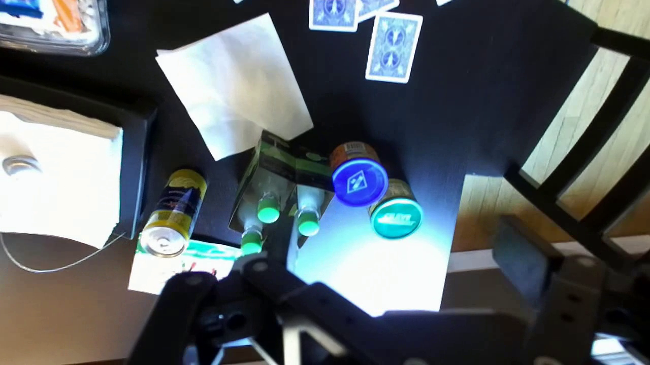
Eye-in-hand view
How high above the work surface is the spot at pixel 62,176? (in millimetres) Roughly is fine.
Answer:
About 91 millimetres
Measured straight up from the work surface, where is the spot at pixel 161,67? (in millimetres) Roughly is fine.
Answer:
About 0 millimetres
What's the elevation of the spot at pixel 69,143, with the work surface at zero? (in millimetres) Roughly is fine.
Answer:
About 89 millimetres
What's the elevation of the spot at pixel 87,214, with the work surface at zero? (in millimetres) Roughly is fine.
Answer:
About 91 millimetres
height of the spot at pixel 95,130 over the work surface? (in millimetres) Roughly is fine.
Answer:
About 71 millimetres
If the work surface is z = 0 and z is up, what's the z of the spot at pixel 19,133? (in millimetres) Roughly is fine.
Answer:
About 90 millimetres
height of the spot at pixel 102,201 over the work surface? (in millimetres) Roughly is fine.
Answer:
About 84 millimetres
